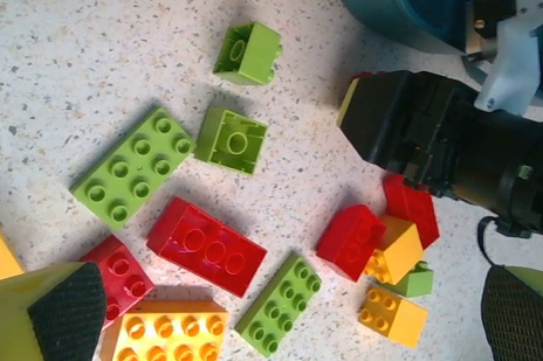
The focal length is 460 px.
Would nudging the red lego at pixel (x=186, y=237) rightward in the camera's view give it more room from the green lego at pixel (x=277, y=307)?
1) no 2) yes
1
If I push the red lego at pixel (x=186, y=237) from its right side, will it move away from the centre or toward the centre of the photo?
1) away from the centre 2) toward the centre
1
